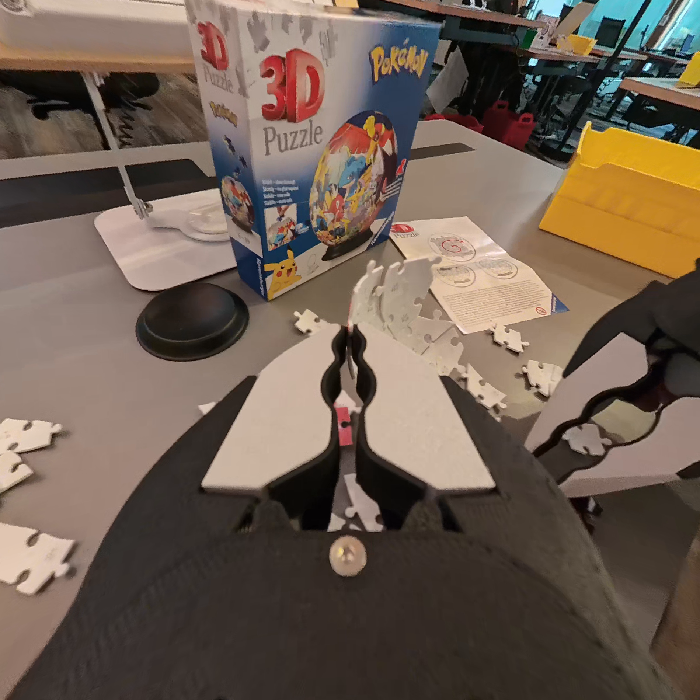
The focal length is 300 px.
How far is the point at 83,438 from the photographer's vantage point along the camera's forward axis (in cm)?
19.3

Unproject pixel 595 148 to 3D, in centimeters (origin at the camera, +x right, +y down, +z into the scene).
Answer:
(41.5, -34.0, 50.4)

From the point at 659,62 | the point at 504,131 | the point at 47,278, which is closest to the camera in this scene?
the point at 47,278

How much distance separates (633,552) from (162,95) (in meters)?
4.16

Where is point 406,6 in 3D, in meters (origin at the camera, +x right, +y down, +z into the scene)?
(0.341, -2.066, 1.794)

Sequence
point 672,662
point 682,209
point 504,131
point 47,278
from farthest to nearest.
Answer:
point 504,131, point 682,209, point 47,278, point 672,662

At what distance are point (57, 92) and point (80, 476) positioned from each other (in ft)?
5.64

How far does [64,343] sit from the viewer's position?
0.24 m

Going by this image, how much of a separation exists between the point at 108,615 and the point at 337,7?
327 mm

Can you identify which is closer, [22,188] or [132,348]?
[132,348]

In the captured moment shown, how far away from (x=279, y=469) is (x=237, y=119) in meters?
0.21

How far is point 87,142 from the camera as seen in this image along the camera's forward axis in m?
1.97

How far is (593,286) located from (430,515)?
447 millimetres

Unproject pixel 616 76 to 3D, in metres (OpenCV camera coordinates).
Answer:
(3.811, -3.911, 4.257)

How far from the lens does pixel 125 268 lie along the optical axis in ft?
0.96

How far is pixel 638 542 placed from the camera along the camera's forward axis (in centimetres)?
19.3

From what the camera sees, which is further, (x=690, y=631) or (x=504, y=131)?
(x=504, y=131)

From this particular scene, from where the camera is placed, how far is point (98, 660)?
0.04m

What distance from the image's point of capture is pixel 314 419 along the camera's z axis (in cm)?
7.9

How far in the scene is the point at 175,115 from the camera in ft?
8.24

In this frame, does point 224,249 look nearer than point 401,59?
No

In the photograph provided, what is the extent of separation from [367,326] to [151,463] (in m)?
0.17

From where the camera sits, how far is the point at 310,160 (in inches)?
8.99
